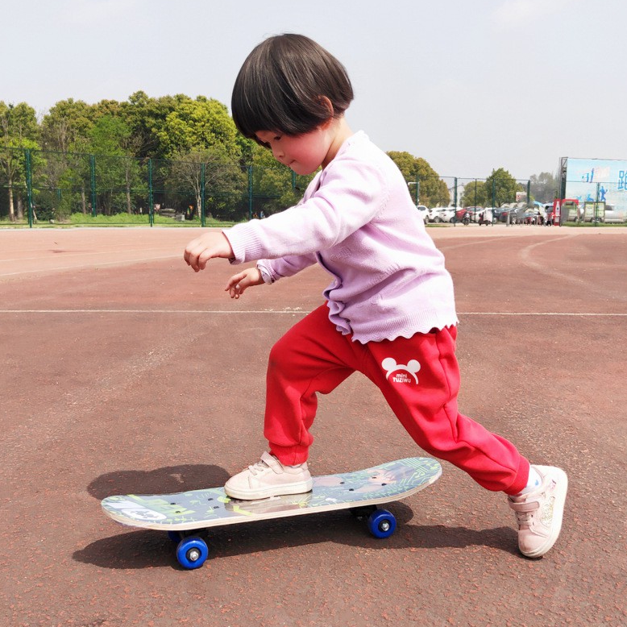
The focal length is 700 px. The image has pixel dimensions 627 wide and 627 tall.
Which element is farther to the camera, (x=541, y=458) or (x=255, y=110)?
(x=541, y=458)

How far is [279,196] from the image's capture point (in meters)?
38.6

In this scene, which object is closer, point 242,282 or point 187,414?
point 242,282

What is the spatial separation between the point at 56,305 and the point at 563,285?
6.94 meters

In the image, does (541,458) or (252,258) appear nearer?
(252,258)

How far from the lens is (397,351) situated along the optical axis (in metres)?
2.40

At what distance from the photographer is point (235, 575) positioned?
234 centimetres

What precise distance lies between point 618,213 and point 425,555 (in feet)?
171

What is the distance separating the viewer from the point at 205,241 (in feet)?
6.63

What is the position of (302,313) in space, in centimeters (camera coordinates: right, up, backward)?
(-12, 0, -753)

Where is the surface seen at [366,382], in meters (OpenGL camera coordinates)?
(0.36, -0.47, -4.84)

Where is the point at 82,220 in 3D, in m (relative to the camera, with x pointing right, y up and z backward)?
(-10.66, 4.30, -32.46)

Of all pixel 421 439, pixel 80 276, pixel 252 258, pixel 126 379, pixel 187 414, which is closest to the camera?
pixel 252 258

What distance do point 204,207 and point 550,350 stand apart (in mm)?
31975

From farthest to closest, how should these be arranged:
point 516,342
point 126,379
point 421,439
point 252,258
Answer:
point 516,342, point 126,379, point 421,439, point 252,258

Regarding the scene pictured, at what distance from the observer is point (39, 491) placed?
3024 millimetres

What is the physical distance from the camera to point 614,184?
200 feet

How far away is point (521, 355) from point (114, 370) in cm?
315

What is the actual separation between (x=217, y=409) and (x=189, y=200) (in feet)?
109

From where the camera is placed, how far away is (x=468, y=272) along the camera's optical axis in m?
12.0

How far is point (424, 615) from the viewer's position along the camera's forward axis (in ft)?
6.90

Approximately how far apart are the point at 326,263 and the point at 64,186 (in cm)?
3204

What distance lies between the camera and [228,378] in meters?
4.89
